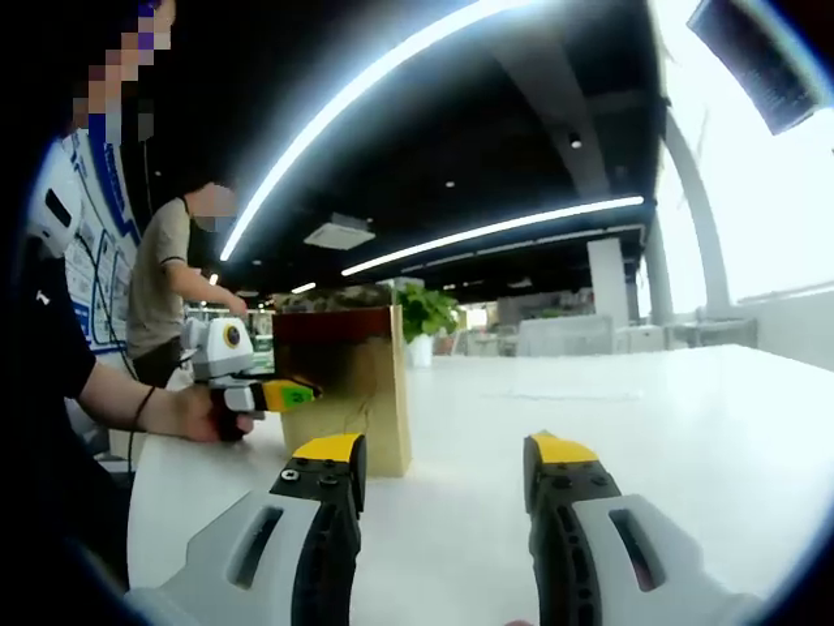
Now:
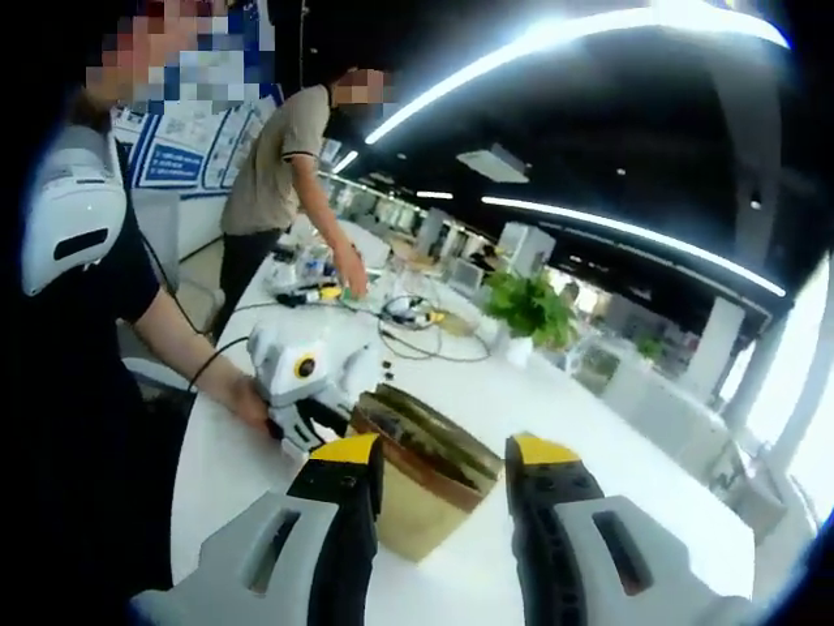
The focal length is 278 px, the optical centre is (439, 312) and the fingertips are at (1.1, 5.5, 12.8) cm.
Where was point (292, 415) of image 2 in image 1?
[232, 380]
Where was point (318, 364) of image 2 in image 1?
[242, 337]
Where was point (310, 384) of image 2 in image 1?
[240, 357]
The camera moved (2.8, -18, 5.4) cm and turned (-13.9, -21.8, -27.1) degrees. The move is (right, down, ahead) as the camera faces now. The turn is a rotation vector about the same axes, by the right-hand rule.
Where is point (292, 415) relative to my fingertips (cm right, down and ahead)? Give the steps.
Same point in image 1: (232, 380)
Lens distortion: too large to triangulate
Estimated depth ≈ 23.6 cm
Right of the camera ≈ -14.7 cm
Down from the camera ≈ 10.4 cm
Offset = (right, down, depth) − fingertips = (-14.7, 10.4, 23.6) − (1.1, 5.5, 12.8) = (-15.8, 4.9, 10.8) cm
If I closed now, would that point be between the fingertips? no
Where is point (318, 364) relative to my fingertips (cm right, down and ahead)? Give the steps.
Same point in image 1: (242, 337)
Lens distortion: too large to triangulate
Estimated depth ≈ 26.1 cm
Right of the camera ≈ -12.3 cm
Down from the camera ≈ 5.4 cm
Offset = (right, down, depth) − fingertips = (-12.3, 5.4, 26.1) − (1.1, 5.5, 12.8) = (-13.4, -0.1, 13.3) cm
If I closed now, would that point be between the fingertips? no
